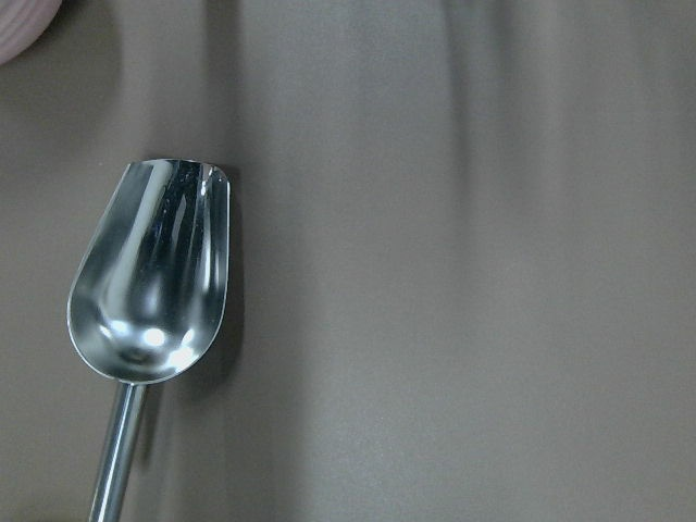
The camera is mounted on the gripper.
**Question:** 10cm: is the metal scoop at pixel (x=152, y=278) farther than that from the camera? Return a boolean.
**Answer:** true

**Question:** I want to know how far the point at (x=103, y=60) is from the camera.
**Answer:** 30.7cm

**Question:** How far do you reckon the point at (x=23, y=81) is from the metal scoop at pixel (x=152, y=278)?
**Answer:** 16.0cm

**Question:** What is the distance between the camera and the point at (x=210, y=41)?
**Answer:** 30.3cm

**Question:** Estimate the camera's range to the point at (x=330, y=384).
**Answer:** 30.0cm

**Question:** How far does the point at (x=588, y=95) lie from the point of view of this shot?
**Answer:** 29.0cm

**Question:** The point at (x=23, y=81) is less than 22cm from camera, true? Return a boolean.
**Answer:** false

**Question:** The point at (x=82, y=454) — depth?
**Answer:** 30.9cm

